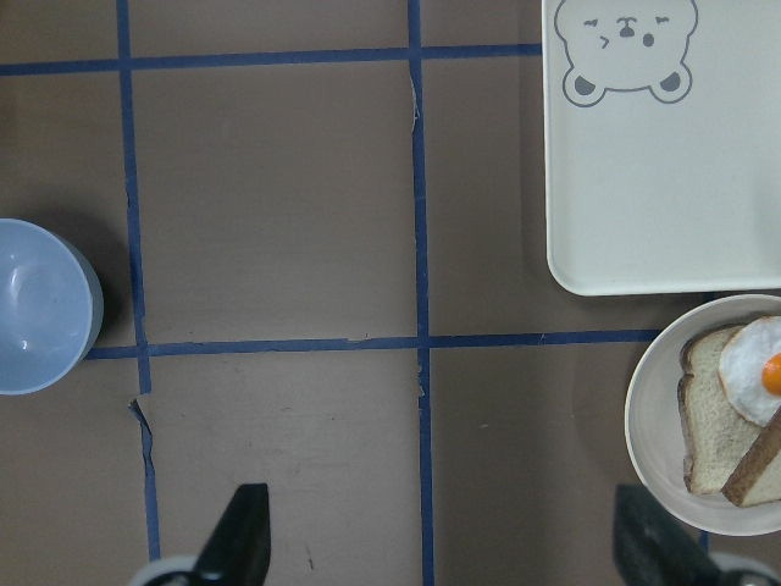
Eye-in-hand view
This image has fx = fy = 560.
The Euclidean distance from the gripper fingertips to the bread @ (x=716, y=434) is 15.7 in.
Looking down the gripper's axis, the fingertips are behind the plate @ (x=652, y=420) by 12.2 in.
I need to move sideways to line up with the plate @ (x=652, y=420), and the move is 8.1 in to the right.
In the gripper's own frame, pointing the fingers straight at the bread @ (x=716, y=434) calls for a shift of 10.0 in to the right and 3.5 in down.
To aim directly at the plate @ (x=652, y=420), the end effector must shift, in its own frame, down.
